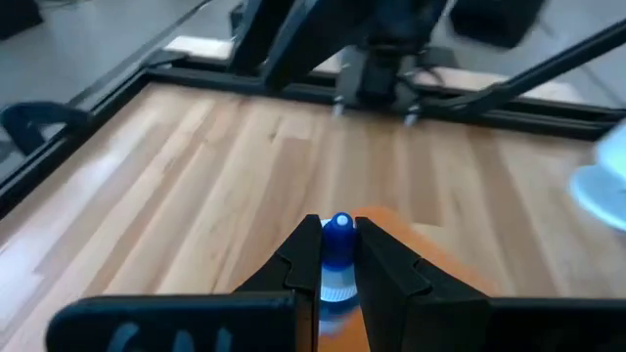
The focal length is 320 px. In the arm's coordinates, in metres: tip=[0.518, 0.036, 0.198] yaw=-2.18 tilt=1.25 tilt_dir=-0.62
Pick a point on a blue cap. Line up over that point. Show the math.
Blue cap: at (339, 231)
Going straight down, the gripper lands at: (344, 234)
Gap right in the picture ≈ -0.003 m
Gap up in the picture ≈ -0.008 m
Picture right, in the arm's axes = (cos(yaw), sin(yaw)) = (cos(-2.18), sin(-2.18)) = (-0.572, -0.820)
Picture up, in the arm's axes = (-sin(yaw), cos(yaw)) = (0.820, -0.572)
Move = gap right × picture right + gap up × picture up = -0.003 × (-0.572, -0.820) + (-0.008) × (0.820, -0.572) = (-0.005, 0.007) m
Goal = tip + move = (0.518, 0.036) + (-0.005, 0.007) = (0.513, 0.043) m
Length of the move = √((-0.005)² + 0.007²) = 0.009 m
Lined up already (within 0.02 m)? 0.009 < 0.02, so yes
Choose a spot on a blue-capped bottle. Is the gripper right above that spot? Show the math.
Blue-capped bottle: at (337, 296)
Going straight down, the gripper lands at: (344, 234)
Gap right in the picture ≈ -0.002 m
Gap up in the picture ≈ -0.015 m
Picture right, in the arm's axes = (cos(yaw), sin(yaw)) = (cos(-2.18), sin(-2.18)) = (-0.572, -0.820)
Picture up, in the arm's axes = (-sin(yaw), cos(yaw)) = (0.820, -0.572)
Move = gap right × picture right + gap up × picture up = -0.002 × (-0.572, -0.820) + (-0.015) × (0.820, -0.572) = (-0.011, 0.010) m
Goal = tip + move = (0.518, 0.036) + (-0.011, 0.010) = (0.507, 0.046) m
Length of the move = √((-0.011)² + 0.010²) = 0.015 m
Lined up (within 0.02 m)? 0.015 < 0.02, so yes
